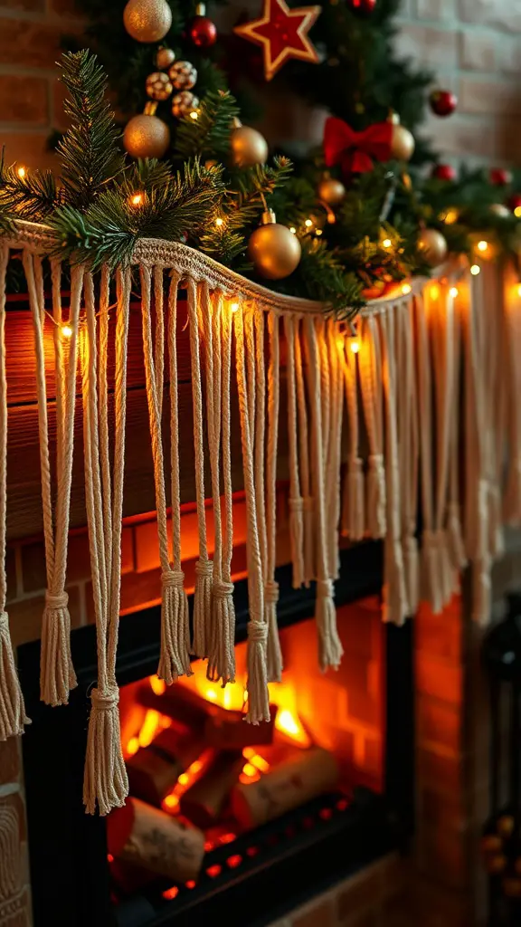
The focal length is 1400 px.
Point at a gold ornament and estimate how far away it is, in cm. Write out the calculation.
Pixel: (273, 248)
Edges: (265, 213), (281, 279)
Span in the image = sqrt((281 - 265)^2 + (279 - 213)^2) = 68 px
Actual span ≈ 7.8 cm
Depth = focal length * actual span / span in the image = 1400 * 7.8 / 68 = 160.6 cm
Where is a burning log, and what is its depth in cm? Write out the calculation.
Pixel: (285, 787)
Edges: (233, 814), (336, 760)
Span in the image = sqrt((336 - 233)^2 + (814 - 760)^2) = 116 px
Actual span ≈ 16.6 cm
Depth = focal length * actual span / span in the image = 1400 * 16.6 / 116 = 200.3 cm
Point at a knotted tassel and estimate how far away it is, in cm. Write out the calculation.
Pixel: (105, 755)
Edges: (104, 815), (108, 686)
Span in the image = sqrt((108 - 104)^2 + (815 - 686)^2) = 129 px
Actual span ≈ 13.7 cm
Depth = focal length * actual span / span in the image = 1400 * 13.7 / 129 = 148.7 cm
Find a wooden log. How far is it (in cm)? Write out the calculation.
Pixel: (155, 841)
Edges: (108, 817), (201, 863)
Span in the image = sqrt((201 - 108)^2 + (863 - 817)^2) = 104 px
Actual span ≈ 13.5 cm
Depth = focal length * actual span / span in the image = 1400 * 13.5 / 104 = 181.7 cm
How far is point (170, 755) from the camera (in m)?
1.883
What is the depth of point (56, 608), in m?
1.465
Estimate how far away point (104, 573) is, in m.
1.503
